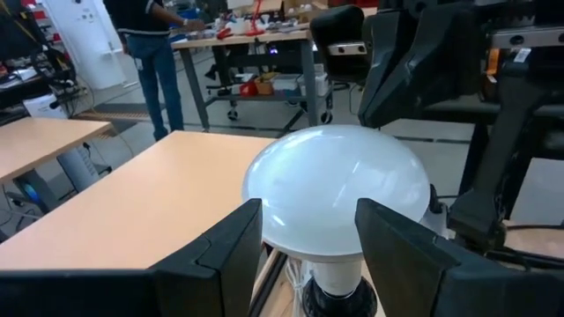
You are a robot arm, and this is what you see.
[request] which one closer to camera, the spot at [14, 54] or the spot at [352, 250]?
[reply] the spot at [352, 250]
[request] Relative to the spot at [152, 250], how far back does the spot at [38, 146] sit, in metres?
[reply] about 0.54 meters
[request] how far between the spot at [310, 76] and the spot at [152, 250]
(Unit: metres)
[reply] about 1.76 meters
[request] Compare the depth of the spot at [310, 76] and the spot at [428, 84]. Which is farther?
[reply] the spot at [310, 76]
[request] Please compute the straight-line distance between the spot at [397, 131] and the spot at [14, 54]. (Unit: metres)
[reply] about 2.64 meters
